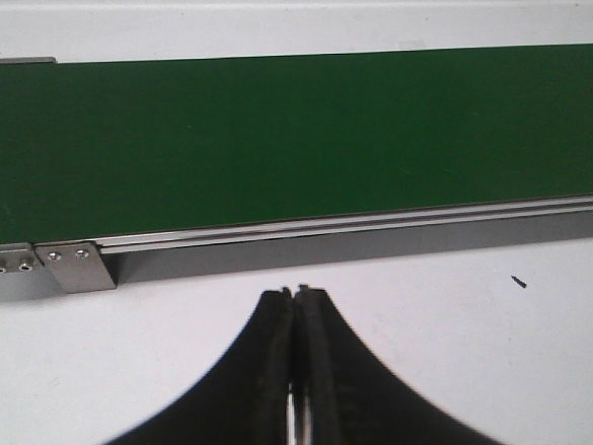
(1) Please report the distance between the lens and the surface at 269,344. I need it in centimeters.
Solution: From the lens, the surface at 269,344 is about 9.1 centimeters away.
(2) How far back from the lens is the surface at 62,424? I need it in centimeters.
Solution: In this image, the depth of the surface at 62,424 is roughly 30.9 centimeters.
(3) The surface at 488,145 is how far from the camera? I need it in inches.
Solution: Along the camera's viewing axis, the surface at 488,145 is 14.2 inches out.
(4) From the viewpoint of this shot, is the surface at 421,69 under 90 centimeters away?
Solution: Yes.
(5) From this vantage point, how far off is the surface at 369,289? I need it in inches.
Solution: The camera is separated from the surface at 369,289 by 14.7 inches.
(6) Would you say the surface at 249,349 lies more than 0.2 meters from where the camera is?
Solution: No.
